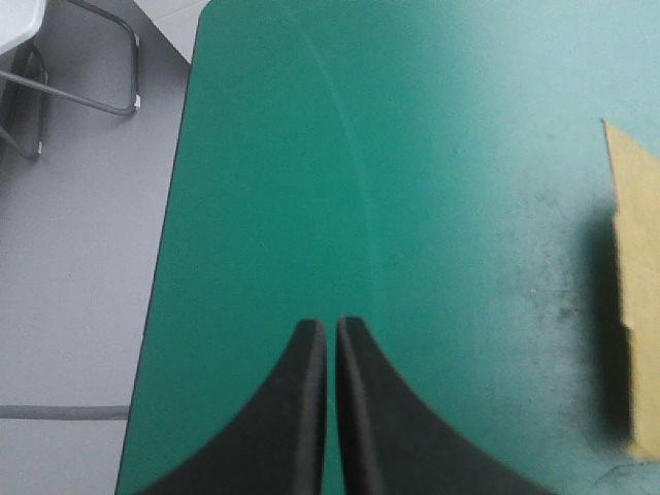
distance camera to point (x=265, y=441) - 7.0 cm
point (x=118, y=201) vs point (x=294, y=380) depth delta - 160.9 cm
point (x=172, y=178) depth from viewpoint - 47.8 cm
